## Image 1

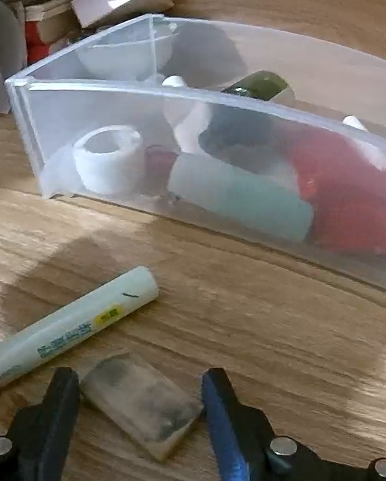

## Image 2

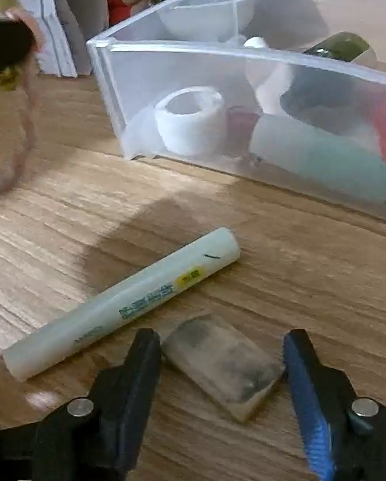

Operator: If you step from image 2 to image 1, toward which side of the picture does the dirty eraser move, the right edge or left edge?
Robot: Left edge
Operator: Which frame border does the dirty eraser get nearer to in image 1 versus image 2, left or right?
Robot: Left
